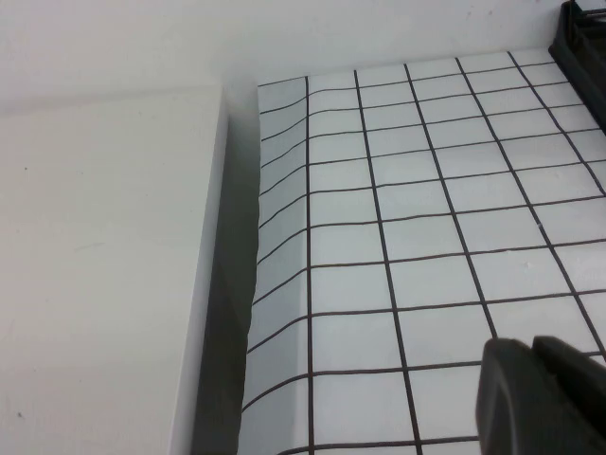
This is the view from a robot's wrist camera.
[request] gridded table visible?
[reply] Yes
[request] camera to the surface at <373, 392> distance pls
Answer in centimetres. Number only.
[reply] 28.1
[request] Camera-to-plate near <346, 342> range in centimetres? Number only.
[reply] Not found
[request] which one is more distant the surface at <569, 305> or the surface at <548, 128>
[reply] surface at <548, 128>
